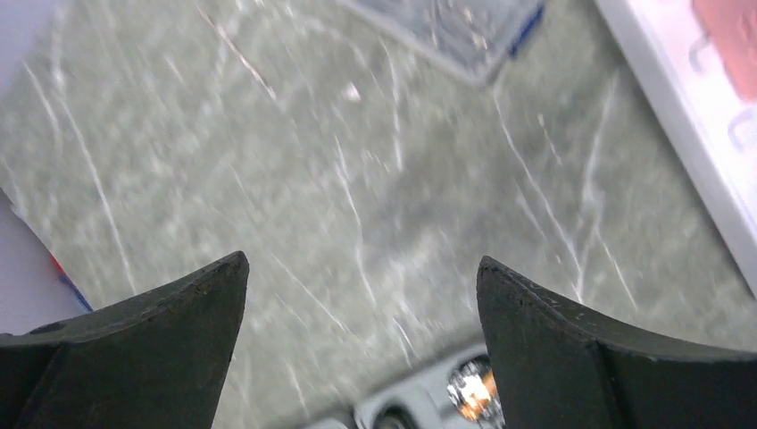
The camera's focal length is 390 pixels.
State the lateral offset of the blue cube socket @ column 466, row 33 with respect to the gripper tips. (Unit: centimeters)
Close to 6.6 cm right.

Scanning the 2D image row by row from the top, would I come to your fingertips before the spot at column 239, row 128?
No.

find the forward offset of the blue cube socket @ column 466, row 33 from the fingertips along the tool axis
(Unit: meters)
About 0.188 m.

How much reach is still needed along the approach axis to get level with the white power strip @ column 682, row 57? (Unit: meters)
Looks like 0.101 m.

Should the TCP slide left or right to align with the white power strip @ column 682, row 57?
Easy: right.

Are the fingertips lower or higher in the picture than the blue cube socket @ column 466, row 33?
In the picture, the fingertips appear lower than the blue cube socket @ column 466, row 33.

